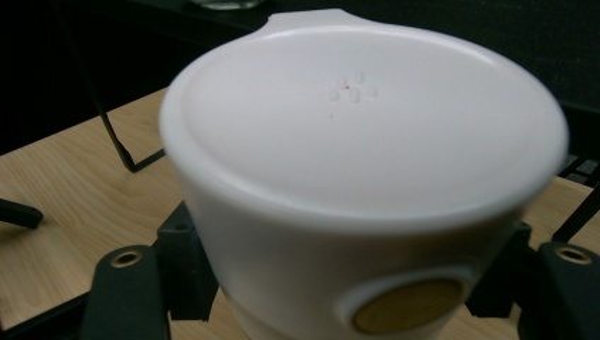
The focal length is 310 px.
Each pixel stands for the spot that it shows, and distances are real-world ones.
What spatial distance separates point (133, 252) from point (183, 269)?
0.012m

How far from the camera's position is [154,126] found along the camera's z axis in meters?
0.441

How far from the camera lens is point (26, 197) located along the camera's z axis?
0.333m

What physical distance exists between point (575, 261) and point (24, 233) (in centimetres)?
40.6

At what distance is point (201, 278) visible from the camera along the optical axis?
74 millimetres

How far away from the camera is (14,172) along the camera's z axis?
362mm

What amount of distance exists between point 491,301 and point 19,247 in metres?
0.380

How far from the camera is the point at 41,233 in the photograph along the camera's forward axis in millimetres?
301

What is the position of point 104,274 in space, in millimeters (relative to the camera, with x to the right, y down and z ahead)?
(-39, 21, 61)

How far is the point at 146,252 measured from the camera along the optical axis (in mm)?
67

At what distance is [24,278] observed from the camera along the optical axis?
0.875ft

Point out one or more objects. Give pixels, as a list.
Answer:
- jar [361,163]

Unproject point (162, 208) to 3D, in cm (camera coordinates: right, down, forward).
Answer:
(-14.8, 4.2, 33.0)

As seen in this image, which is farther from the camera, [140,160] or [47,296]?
[140,160]

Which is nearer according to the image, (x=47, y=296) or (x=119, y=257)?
(x=119, y=257)

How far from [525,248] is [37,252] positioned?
1.219ft

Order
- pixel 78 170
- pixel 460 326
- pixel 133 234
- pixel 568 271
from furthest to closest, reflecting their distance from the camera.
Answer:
pixel 78 170 > pixel 133 234 > pixel 460 326 > pixel 568 271

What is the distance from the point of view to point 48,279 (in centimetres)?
26.7
